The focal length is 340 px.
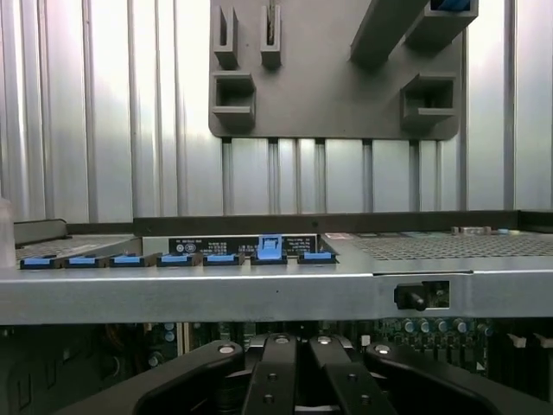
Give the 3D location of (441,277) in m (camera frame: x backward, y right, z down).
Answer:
(-0.121, 0.059, 0.023)

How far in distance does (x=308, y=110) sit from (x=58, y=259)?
212mm

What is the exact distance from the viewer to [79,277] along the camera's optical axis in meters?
0.129

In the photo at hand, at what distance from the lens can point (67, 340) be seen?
0.191 meters

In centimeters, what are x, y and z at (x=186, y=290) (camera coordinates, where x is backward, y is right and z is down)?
(-12.3, -3.2, 2.8)

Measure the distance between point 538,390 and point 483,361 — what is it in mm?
45

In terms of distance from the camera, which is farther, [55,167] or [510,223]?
[55,167]

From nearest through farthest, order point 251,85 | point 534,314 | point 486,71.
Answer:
point 534,314 → point 251,85 → point 486,71

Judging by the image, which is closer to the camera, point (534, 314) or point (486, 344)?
point (534, 314)

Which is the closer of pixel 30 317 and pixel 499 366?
pixel 30 317

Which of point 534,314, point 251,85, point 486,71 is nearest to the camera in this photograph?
point 534,314

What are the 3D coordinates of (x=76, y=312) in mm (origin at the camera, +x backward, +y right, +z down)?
(-125, -74, 37)

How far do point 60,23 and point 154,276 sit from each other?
0.951 feet

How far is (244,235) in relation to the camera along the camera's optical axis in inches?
10.87

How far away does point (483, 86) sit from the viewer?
0.284 m

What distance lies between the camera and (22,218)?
29.1 centimetres

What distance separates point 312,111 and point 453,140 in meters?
0.122

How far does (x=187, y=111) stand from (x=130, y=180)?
0.077 metres

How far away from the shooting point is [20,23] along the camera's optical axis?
11.59 inches

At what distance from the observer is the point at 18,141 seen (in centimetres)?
29.3

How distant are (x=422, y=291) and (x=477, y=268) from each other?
0.079ft

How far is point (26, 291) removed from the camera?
0.411 feet

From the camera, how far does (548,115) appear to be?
282 mm
